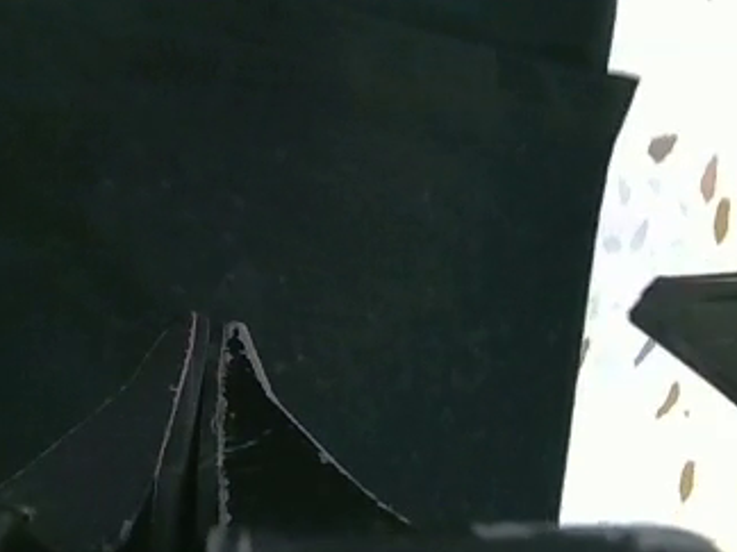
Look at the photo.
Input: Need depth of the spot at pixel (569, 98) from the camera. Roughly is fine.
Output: about 300 millimetres
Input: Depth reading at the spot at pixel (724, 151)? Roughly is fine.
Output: about 394 millimetres
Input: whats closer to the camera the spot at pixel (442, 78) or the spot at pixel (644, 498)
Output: the spot at pixel (442, 78)
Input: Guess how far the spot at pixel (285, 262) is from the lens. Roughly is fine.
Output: about 242 millimetres
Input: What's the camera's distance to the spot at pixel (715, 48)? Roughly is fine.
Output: about 374 millimetres
